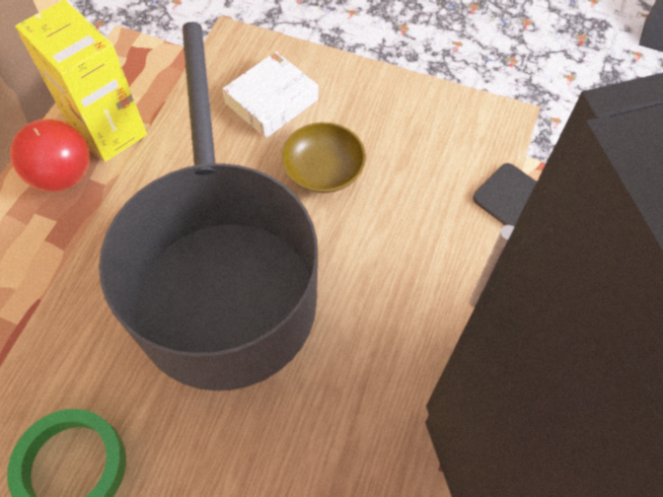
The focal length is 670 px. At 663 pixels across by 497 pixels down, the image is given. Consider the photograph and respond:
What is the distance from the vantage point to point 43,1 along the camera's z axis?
0.894 m

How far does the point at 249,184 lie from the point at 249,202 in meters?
0.035

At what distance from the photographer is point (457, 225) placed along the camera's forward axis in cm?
76.9

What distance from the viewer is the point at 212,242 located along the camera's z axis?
29.61 inches

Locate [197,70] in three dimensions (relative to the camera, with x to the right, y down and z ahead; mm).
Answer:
(-138, -184, 699)

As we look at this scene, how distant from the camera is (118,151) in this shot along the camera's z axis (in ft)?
2.657

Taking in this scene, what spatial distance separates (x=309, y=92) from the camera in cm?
82.7

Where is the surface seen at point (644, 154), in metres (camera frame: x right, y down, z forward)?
(0.114, -0.034, 0.243)

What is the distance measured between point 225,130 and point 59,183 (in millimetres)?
202

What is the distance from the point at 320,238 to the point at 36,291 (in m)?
0.312

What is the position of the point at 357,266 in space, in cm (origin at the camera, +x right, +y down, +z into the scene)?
(2.9, 2.0, 74.3)

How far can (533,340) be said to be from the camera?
34.9 cm

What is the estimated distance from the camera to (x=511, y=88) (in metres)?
1.718

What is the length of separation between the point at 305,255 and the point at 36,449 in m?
0.320

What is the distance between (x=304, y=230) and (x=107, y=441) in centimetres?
27.2

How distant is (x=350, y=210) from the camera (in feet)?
2.550

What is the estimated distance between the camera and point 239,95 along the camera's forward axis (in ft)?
2.692

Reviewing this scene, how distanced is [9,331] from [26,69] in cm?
38.9
